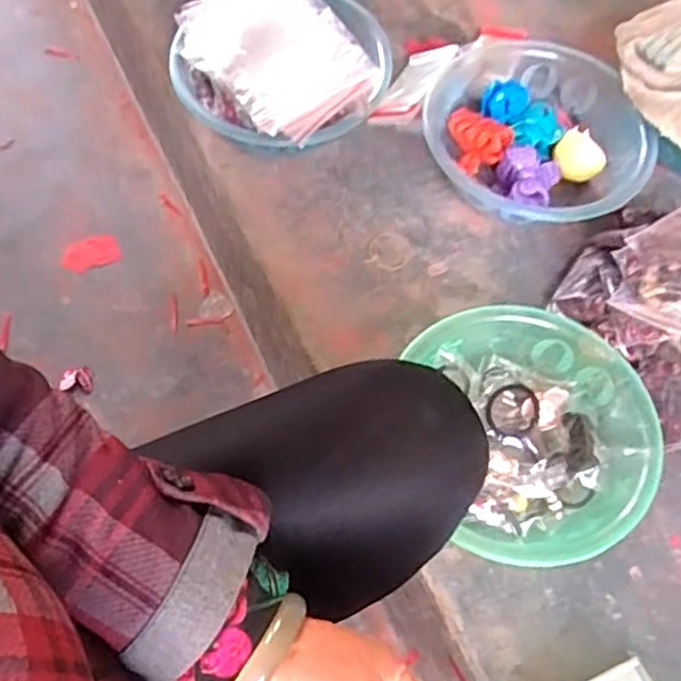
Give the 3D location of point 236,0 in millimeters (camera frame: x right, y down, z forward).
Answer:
(-114, -346, 780)

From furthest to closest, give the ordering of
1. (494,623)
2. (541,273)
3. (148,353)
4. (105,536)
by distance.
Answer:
(148,353)
(541,273)
(494,623)
(105,536)

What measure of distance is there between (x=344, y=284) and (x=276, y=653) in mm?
505

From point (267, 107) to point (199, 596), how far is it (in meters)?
0.563

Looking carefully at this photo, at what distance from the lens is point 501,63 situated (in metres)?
0.875

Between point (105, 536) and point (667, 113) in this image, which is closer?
point (105, 536)

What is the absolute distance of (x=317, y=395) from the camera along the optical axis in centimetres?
43.2

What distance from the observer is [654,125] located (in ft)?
2.610

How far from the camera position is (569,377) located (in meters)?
0.696

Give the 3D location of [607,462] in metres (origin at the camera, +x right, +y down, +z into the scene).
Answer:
(0.240, 0.116, 0.661)

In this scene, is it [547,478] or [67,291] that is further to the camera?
[67,291]

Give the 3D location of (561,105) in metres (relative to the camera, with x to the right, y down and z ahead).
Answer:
(0.247, -0.261, 0.891)

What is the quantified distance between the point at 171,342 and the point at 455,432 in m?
0.594

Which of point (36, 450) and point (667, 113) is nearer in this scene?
point (36, 450)

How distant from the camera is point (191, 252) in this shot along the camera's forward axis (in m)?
0.982

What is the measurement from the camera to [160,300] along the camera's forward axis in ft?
3.084

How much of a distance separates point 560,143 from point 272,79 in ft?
1.036

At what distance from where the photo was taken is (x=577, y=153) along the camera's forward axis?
2.697 ft

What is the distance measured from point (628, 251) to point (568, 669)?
390mm

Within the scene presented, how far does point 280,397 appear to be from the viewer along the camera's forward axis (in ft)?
1.436

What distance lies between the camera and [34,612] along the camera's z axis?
216 millimetres

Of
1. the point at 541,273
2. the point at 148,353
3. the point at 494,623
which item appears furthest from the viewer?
the point at 148,353

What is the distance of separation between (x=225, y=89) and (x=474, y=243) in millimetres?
308
